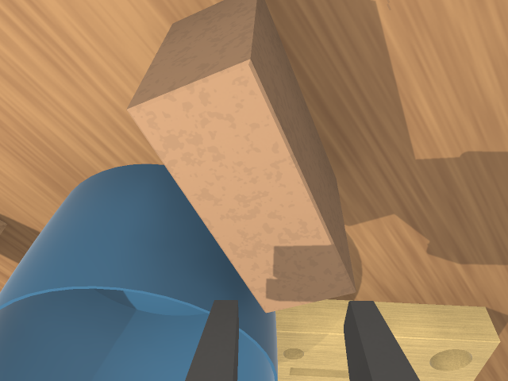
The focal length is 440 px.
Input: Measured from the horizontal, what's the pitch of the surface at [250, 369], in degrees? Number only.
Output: 88
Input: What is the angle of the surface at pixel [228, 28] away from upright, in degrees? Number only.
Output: 0
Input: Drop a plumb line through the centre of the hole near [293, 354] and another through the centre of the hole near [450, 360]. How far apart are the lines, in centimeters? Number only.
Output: 9.2
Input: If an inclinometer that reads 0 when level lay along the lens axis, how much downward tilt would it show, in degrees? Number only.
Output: 51
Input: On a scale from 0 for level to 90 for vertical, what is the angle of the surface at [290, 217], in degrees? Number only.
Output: 0
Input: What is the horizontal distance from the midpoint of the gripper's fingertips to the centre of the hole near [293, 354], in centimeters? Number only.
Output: 13.5
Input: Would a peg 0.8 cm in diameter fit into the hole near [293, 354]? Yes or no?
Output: yes
